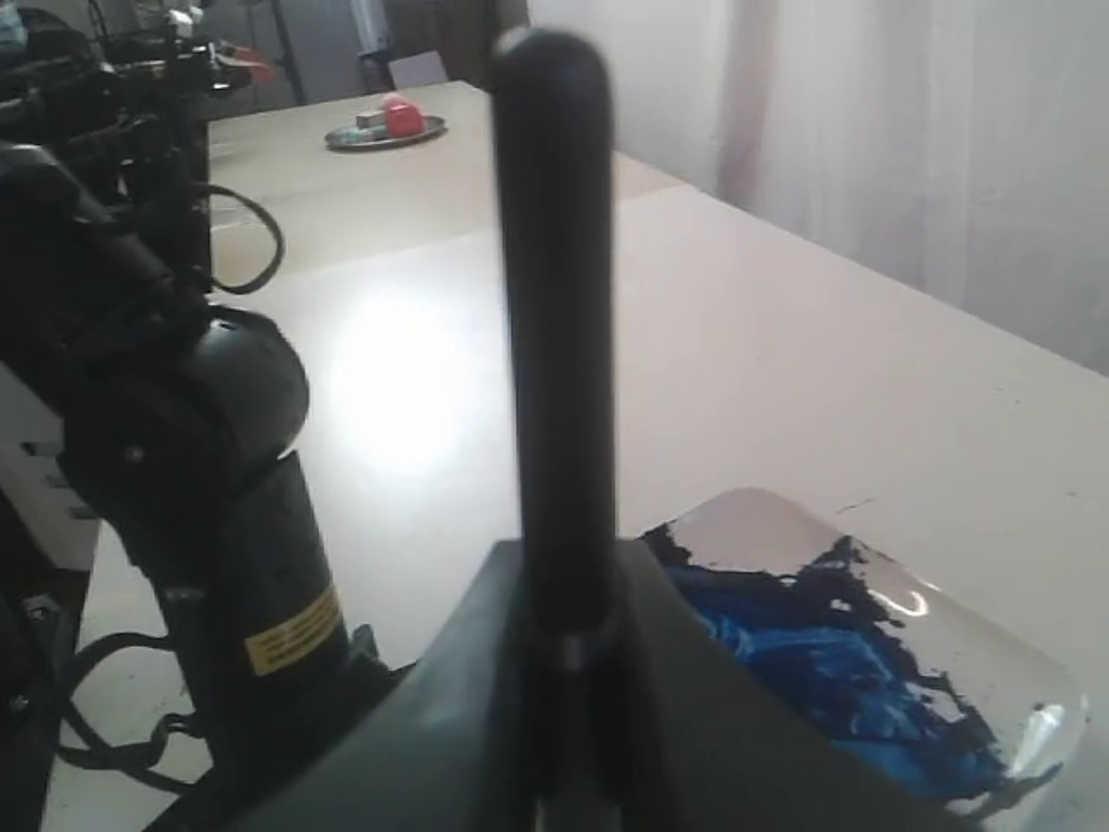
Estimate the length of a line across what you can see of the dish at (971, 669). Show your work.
Real span ~ 24.8 cm
Opposite edges: (663, 525), (1056, 772)
Span in pixels = sqrt((1056 - 663)**2 + (772 - 525)**2) = 464 px
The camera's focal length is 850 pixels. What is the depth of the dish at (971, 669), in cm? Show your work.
Depth = focal length * real span / span in pixels = 850 * 24.8 / 464 = 45.4 cm
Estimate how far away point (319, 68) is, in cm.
254.3
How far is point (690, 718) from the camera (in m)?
0.074
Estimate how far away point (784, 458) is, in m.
0.630
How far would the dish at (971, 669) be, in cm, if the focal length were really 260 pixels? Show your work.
Depth = focal length * real span / span in pixels = 260 * 24.8 / 464 = 13.9 cm
